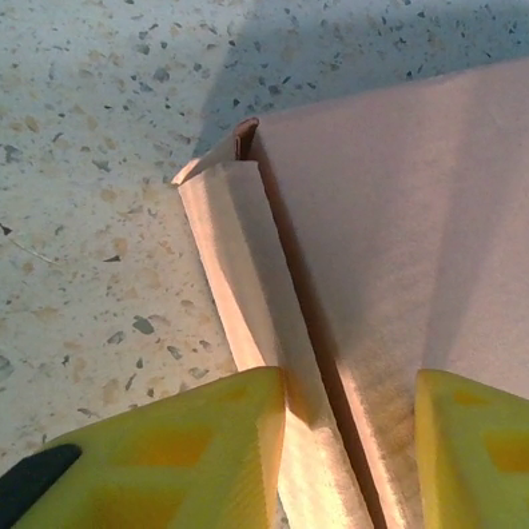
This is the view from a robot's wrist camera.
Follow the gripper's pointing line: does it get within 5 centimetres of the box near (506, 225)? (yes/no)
yes

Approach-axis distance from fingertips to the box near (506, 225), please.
3.3 centimetres

